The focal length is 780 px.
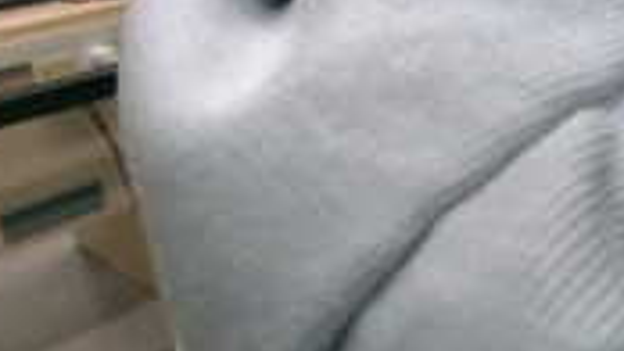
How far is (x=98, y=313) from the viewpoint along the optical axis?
1.839 metres

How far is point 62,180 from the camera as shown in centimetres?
154.2

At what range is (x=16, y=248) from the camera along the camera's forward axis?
59.50 inches

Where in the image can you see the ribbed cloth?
[536,245]

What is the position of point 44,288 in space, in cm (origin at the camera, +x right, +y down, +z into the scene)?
(-66.0, 28.4, 196.0)

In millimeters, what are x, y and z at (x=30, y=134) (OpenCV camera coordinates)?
(-517, -73, 1484)

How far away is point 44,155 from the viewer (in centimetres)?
151.2

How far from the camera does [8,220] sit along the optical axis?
58.72 inches

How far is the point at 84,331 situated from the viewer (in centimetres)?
177.3

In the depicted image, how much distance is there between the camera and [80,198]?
157.5 centimetres

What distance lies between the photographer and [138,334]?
5.721 ft
